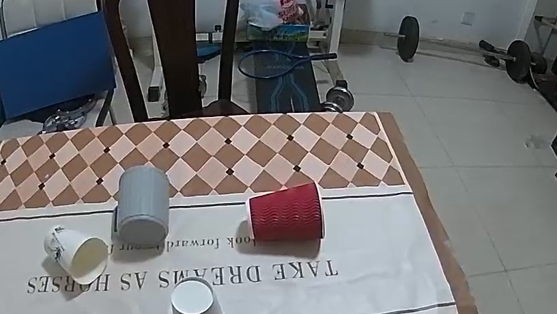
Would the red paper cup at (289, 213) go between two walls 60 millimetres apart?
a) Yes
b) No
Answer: b
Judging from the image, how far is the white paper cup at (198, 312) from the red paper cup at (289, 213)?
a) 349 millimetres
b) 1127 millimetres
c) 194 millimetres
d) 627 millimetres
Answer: c
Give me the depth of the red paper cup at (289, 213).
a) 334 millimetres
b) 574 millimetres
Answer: b
